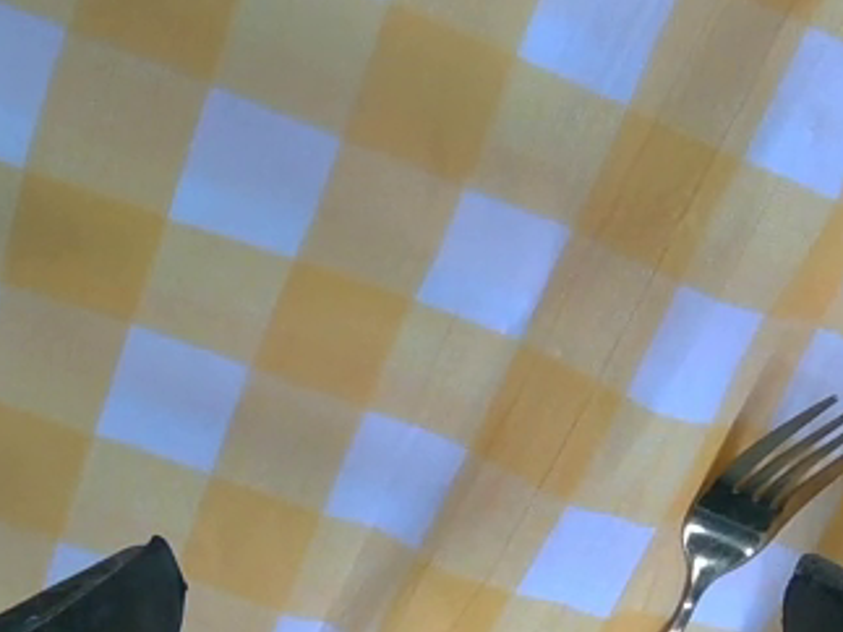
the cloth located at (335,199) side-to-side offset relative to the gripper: left by 29 mm
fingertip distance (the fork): 112 mm
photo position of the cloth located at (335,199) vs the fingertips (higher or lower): higher
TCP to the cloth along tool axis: 83 mm
